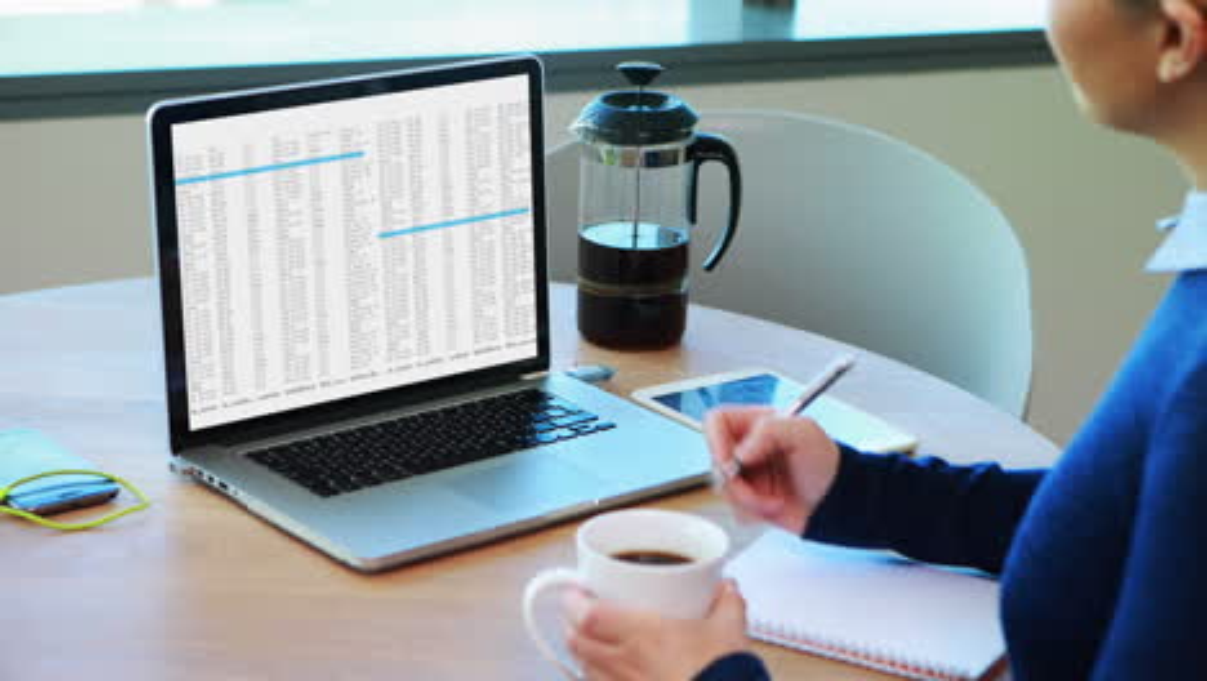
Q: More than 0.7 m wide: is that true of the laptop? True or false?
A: false
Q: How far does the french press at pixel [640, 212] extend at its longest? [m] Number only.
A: 0.22
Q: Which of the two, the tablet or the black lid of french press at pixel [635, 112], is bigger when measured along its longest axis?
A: tablet
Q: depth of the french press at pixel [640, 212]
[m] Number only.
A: 2.08
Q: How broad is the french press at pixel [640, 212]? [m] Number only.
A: 0.12
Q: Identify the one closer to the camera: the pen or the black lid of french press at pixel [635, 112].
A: pen
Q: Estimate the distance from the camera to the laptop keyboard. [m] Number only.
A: 1.81
